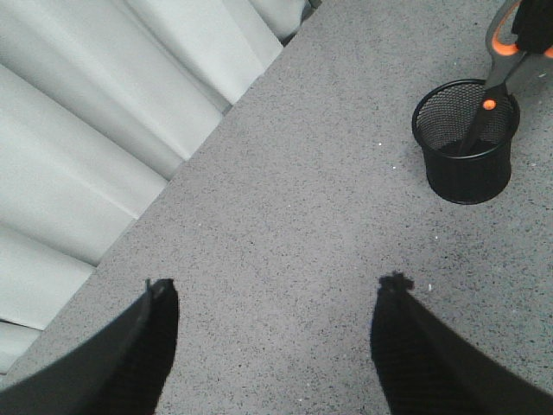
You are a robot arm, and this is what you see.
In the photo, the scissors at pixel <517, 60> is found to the right of the gripper.
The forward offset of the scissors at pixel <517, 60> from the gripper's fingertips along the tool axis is 26 centimetres.
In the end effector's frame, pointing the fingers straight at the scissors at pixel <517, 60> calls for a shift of 20 centimetres right and 5 centimetres up.
